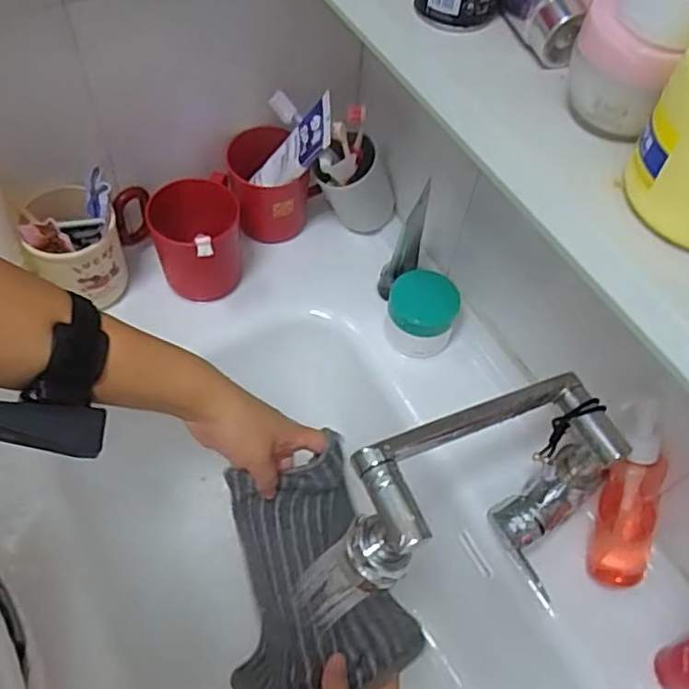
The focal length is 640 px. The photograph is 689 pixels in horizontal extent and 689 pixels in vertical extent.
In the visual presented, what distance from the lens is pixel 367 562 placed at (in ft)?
1.340

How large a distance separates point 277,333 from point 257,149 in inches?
7.70

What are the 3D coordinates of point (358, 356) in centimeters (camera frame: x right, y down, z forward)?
(1.5, 1.2, 66.6)

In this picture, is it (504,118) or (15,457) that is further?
(15,457)

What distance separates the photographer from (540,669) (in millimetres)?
573

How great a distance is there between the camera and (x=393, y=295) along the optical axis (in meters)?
0.630

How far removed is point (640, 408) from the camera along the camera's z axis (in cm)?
46.7

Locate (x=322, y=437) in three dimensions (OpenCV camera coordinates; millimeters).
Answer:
(-19, 80, 550)

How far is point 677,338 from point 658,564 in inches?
13.53

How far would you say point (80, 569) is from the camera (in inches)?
22.31

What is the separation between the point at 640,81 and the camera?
311 mm

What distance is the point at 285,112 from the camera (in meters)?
0.623

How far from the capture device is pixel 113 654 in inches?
20.83

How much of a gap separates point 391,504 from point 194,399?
0.176 meters

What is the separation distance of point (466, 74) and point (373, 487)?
26.2 centimetres

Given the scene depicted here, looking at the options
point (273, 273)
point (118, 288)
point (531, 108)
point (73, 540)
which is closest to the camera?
point (531, 108)

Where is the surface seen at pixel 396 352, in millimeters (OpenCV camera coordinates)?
(53, 8, 655)

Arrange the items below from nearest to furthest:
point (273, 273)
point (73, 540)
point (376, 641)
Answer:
point (376, 641) < point (73, 540) < point (273, 273)

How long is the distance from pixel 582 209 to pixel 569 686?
1.442 feet

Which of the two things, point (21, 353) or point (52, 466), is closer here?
point (21, 353)

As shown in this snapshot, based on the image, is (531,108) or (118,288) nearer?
(531,108)

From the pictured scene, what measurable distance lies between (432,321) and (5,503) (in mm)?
418

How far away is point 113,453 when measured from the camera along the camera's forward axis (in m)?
0.641
